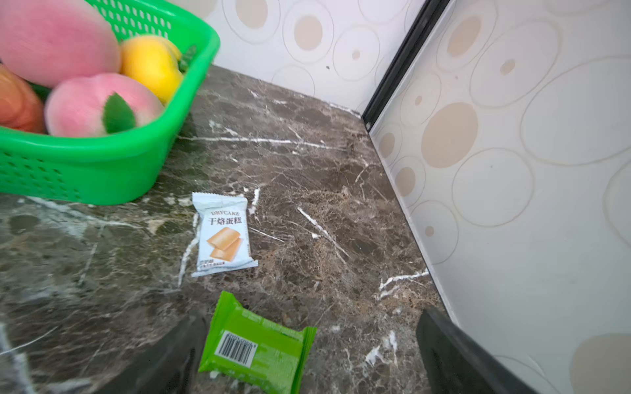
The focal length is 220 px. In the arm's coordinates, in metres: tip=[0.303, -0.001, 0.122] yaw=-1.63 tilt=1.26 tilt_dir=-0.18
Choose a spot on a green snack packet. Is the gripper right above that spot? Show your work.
Green snack packet: pixel (255, 351)
Where the gripper would land: (267, 363)
Error right in the picture ≈ -0.009 m
Error up in the picture ≈ 0.005 m
Picture right, in the arm's axes = (cos(yaw), sin(yaw)) = (cos(-1.63), sin(-1.63)) = (-0.059, -0.998)
Picture up, in the arm's axes = (-sin(yaw), cos(yaw)) = (0.998, -0.059)
Move = error right × picture right + error up × picture up = -0.009 × (-0.059, -0.998) + 0.005 × (0.998, -0.059) = (0.006, 0.009) m
Goal = tip + move = (0.303, -0.001) + (0.006, 0.009) = (0.309, 0.008) m
Distance to move = √(0.006² + 0.009²) = 0.011 m
Lined up (within 0.02 m)? 0.011 < 0.02, so yes
